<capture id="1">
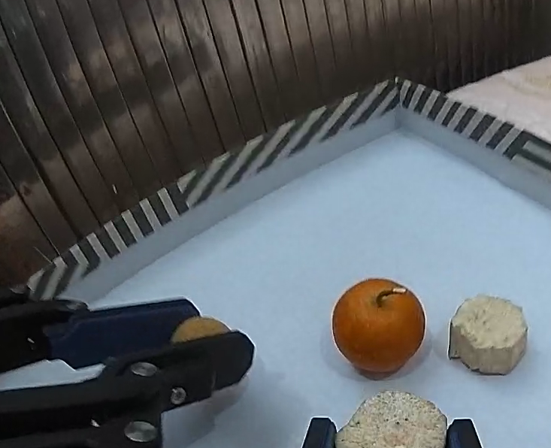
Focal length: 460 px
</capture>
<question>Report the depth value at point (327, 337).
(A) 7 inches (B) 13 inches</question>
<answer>(A) 7 inches</answer>
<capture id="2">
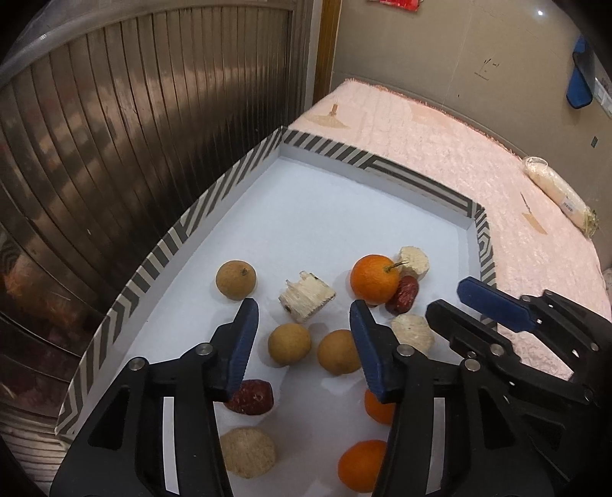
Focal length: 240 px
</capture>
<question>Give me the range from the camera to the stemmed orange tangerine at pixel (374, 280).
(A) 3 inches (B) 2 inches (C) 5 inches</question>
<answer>(C) 5 inches</answer>
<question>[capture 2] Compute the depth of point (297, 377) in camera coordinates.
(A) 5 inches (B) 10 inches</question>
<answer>(A) 5 inches</answer>
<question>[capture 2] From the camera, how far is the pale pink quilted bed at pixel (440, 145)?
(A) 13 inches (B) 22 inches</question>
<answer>(A) 13 inches</answer>
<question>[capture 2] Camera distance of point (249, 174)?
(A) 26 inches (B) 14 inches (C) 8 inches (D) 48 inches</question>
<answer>(C) 8 inches</answer>
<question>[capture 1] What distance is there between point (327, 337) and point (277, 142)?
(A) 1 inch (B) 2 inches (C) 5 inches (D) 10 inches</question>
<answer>(C) 5 inches</answer>
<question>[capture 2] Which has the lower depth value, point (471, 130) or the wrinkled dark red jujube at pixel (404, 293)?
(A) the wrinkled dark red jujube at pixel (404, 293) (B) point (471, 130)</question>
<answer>(A) the wrinkled dark red jujube at pixel (404, 293)</answer>
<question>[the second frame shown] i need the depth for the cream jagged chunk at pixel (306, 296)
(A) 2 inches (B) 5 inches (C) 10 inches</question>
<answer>(B) 5 inches</answer>
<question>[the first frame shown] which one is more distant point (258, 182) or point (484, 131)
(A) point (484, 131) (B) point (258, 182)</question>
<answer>(B) point (258, 182)</answer>
